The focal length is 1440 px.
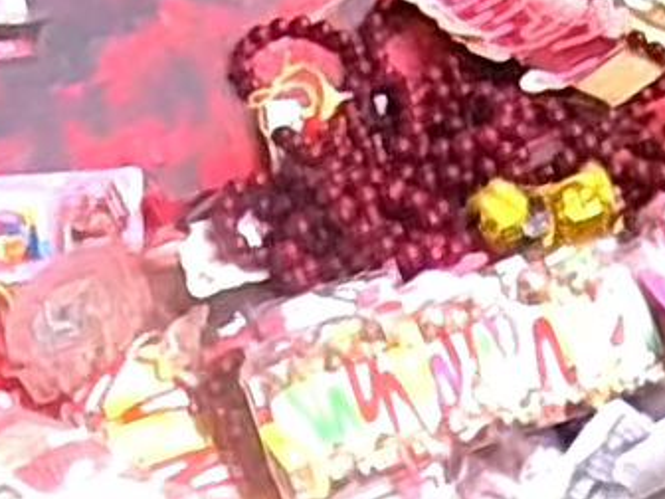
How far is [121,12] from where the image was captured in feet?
3.406

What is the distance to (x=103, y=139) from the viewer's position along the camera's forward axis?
3.187ft

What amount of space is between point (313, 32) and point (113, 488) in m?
0.711

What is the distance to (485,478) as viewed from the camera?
764 mm

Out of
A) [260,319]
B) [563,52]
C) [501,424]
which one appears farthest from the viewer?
[563,52]

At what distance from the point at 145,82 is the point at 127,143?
0.168 ft

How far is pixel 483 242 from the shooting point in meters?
0.854

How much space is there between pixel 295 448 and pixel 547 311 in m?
0.155

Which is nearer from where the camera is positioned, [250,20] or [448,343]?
[448,343]

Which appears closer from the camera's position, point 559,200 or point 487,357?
point 487,357

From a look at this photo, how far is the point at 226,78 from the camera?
0.992 m

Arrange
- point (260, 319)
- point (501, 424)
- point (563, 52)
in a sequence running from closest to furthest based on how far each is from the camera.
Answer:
point (501, 424), point (260, 319), point (563, 52)

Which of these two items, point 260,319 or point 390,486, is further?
point 260,319

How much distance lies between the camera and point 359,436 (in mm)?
751

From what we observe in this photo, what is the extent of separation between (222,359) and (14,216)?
0.652 feet

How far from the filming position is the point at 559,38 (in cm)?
97.1

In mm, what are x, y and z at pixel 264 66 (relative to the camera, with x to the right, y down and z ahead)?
(-47, -126, 995)

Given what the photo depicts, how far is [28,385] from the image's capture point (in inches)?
33.35

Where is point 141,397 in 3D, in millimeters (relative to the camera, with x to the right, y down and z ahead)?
(-106, 82, 807)

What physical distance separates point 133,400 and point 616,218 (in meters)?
0.300

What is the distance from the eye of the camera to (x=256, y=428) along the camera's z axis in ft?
2.543

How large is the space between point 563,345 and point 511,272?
54mm

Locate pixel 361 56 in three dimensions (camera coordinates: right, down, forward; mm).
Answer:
(20, -134, 999)
